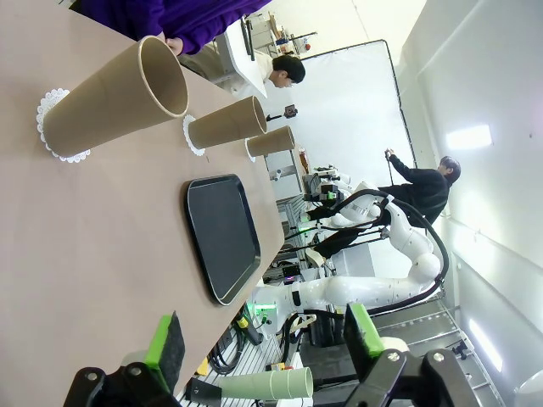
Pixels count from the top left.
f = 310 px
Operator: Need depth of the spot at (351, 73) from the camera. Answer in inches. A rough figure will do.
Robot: about 125 inches
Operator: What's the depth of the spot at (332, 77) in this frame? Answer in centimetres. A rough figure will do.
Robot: about 320 centimetres
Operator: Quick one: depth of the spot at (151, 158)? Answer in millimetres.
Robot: about 482 millimetres
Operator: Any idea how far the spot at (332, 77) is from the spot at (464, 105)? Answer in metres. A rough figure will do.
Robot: about 1.51 metres
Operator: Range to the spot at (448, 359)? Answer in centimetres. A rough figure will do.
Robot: about 9 centimetres
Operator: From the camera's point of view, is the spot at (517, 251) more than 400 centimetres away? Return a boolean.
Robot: false
